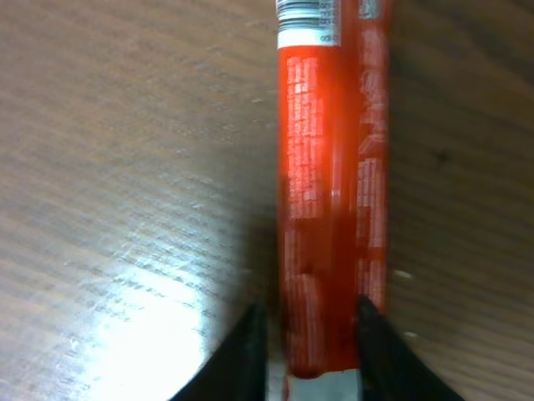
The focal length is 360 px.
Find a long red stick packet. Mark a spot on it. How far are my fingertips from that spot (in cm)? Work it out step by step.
Where the fingertips would meet: pixel (300, 331), depth ≈ 9.5 cm
Long red stick packet: pixel (333, 50), depth ≈ 9.1 cm
Ahead = object depth - fingertip depth = 9.1 - 9.5 = -0.4 cm
Right of the fingertips ≈ 0.8 cm
Down from the fingertips ≈ -7.2 cm
Straight-line distance = √(ahead² + right² + down²) = √((-0.4)² + 0.8² + (-7.2)²) = 7.3 cm
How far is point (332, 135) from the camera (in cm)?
9.1
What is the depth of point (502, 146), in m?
0.104
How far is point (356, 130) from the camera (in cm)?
9.3
